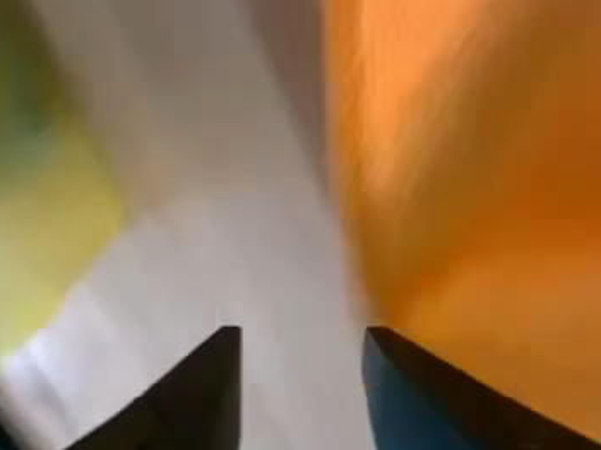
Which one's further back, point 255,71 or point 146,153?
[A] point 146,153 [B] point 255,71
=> A
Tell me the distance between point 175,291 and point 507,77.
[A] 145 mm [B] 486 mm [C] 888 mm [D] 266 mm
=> A
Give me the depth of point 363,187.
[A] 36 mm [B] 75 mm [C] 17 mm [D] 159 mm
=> D
